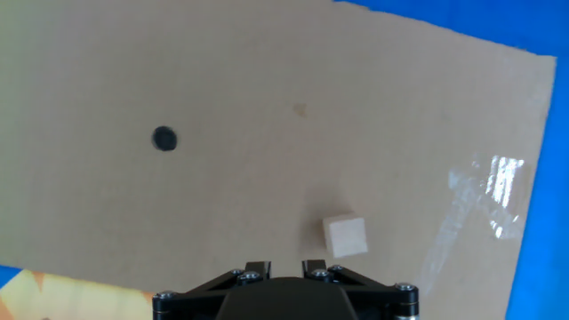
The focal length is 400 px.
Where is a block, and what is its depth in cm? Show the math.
Pixel: (344, 227)
Edge pixels: (342, 215), (349, 255)
Size in the image = sqrt((349 - 342)^2 + (255 - 215)^2) = 41 px
Actual size: about 3.6 cm
Depth = focal length * actual size / size in the image = 400 * 3.6 / 41 = 35.1 cm
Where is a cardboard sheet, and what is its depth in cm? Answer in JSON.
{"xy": [326, 100], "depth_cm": 36.9}
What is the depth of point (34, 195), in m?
0.346
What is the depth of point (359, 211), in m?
0.374
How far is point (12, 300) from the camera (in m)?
0.347
